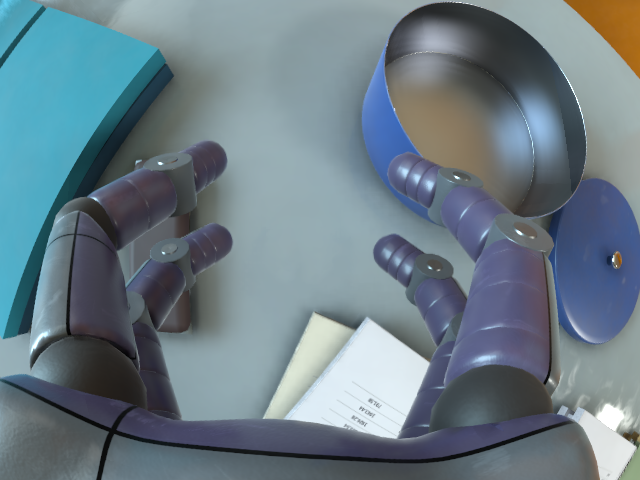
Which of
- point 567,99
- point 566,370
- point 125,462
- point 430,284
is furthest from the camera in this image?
point 566,370

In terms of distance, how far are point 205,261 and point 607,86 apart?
58.7 centimetres

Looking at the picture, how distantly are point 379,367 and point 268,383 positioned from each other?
0.095m

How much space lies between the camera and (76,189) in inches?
9.25

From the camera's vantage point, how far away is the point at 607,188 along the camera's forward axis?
281 millimetres

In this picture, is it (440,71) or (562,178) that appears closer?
(562,178)

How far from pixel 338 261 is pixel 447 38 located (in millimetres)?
249

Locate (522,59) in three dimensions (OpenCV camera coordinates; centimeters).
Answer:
(20.3, -18.1, 24.3)

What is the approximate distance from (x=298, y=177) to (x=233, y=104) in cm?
9.5

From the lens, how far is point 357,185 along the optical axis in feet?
0.903

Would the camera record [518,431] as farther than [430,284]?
No

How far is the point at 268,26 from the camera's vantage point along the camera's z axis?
28.4cm

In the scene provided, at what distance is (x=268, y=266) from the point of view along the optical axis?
26.4 cm

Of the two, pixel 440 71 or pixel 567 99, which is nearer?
pixel 567 99

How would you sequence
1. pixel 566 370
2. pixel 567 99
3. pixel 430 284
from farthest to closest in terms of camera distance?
pixel 566 370 → pixel 567 99 → pixel 430 284

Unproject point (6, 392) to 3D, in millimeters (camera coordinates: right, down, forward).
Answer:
(-40, 20, 24)

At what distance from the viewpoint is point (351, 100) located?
28.2cm

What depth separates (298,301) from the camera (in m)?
0.264

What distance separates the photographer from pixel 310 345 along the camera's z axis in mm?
250

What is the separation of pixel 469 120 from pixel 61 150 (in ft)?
1.280

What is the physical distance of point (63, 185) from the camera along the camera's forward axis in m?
0.215

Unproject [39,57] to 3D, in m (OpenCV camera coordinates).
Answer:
(-0.314, -0.204, 0.221)
